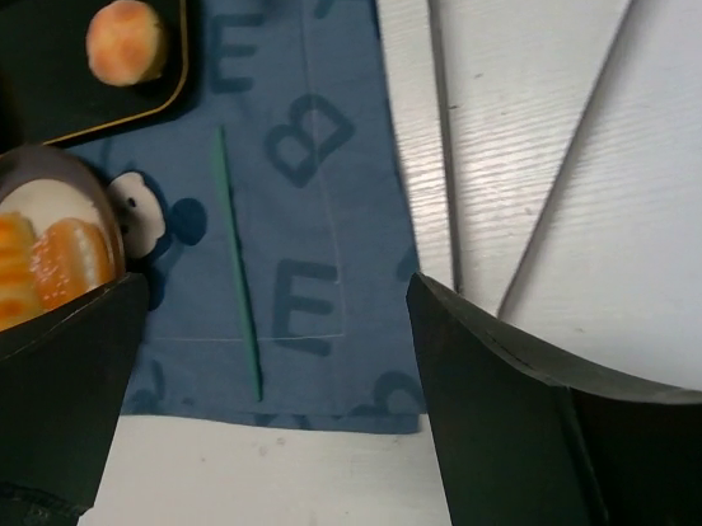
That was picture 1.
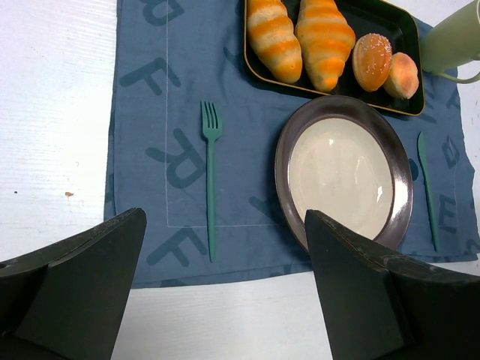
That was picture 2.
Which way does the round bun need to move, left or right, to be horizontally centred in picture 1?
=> right
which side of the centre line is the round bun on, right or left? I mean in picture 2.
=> right
